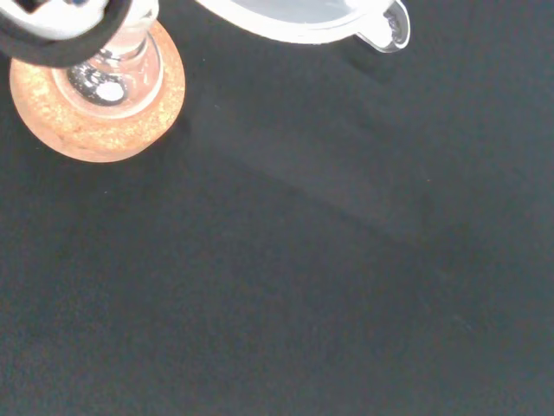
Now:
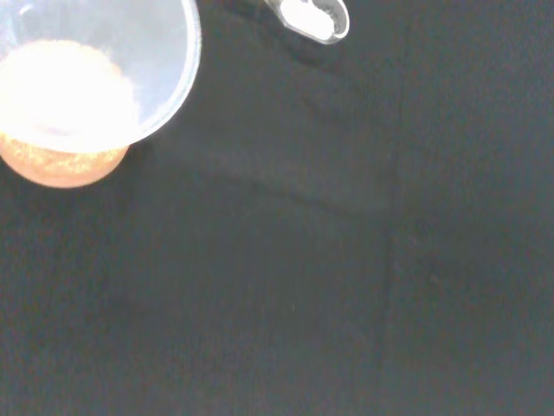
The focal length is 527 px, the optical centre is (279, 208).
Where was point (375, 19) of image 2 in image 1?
[433, 34]
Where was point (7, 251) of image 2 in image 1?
[13, 223]
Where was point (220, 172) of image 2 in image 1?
[256, 169]
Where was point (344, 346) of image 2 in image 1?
[359, 378]
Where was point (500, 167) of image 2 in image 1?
[534, 209]
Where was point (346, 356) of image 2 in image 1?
[359, 390]
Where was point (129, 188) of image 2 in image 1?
[158, 172]
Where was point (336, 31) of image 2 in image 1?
[396, 40]
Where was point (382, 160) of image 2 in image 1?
[421, 184]
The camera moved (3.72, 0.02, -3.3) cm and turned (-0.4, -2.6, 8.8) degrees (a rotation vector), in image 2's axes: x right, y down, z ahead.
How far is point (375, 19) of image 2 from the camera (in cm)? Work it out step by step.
Match in image 1: (433, 34)
Lens distortion: small
Without the rotation = (433, 34) rotated by (0.4, 2.6, -8.8) degrees = (430, 4)
Parallax in x = 430 − 375 = 55 px
Pixels from centre = 430 − 279 = 151 px
Depth = (focal length × move right − pixels from centre × move ahead) / parallax = (527 × 3.72 − 151 × (-3.3)) / 55 = (1960.44 − (-498.3)) / 55 = 2458.74 / 55 = 44.7 cm
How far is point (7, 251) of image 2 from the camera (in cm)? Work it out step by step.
Match in image 1: (13, 223)
Lens distortion: small
Without the rotation = (13, 223) rotated by (0.4, 2.6, -8.8) degrees = (47, 257)
Parallax in x = 47 − 7 = 40 px
Pixels from centre = 47 − 279 = -232 px
Depth = (focal length × move right − pixels from centre × move ahead) / parallax = (527 × 3.72 − (-232) × (-3.3)) / 40 = (1960.44 − 765.6) / 40 = 1194.84 / 40 = 29.9 cm
